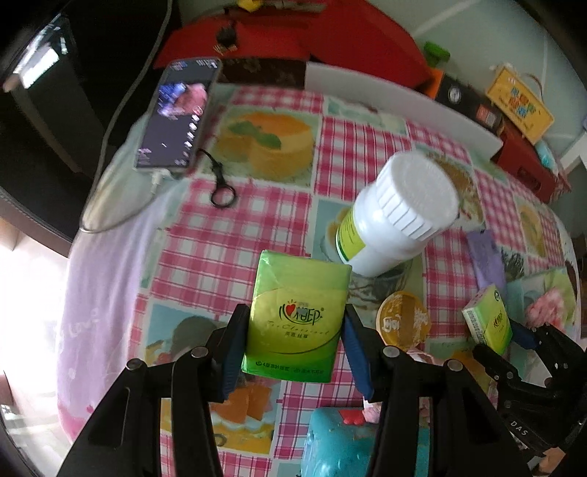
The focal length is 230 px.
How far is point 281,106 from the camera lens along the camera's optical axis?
24.6 centimetres

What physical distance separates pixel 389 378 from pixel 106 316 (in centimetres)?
22.4

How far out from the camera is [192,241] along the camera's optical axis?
181 mm

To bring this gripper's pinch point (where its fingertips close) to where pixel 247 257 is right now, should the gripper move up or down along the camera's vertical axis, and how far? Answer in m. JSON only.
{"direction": "up", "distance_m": 0.030}

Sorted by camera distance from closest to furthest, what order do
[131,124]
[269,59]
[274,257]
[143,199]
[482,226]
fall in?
[274,257] < [143,199] < [482,226] < [131,124] < [269,59]

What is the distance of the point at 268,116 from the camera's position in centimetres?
23.8

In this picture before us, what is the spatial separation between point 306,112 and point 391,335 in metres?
0.265

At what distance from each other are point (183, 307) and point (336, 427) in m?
0.142

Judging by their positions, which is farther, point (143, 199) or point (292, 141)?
point (292, 141)

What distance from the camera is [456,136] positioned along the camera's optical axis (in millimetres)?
293

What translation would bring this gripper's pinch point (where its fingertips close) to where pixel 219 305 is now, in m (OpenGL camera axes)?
(-0.057, -0.007, -0.038)

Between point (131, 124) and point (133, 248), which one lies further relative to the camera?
point (131, 124)

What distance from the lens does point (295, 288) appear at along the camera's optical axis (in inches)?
4.04

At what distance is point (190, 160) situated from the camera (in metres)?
0.202

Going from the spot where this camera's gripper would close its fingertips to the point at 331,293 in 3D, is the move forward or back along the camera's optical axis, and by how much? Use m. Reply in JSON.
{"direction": "back", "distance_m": 0.028}

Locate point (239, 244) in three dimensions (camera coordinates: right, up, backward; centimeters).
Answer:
(-4.5, 0.7, -18.7)

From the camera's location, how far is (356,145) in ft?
0.769

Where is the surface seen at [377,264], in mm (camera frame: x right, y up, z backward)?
(59, -8, -148)

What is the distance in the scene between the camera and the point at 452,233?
21.1cm

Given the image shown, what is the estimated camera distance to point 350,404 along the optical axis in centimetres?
15.2

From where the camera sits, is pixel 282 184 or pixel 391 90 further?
pixel 391 90

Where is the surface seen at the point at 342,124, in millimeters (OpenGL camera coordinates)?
(62, 158, -243)

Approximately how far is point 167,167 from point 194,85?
0.360 feet

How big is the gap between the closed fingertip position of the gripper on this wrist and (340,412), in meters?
0.089

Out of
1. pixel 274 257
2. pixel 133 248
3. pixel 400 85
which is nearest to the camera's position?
pixel 274 257

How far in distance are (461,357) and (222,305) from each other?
9.37 inches

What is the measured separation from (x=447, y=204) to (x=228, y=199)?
6.97 inches
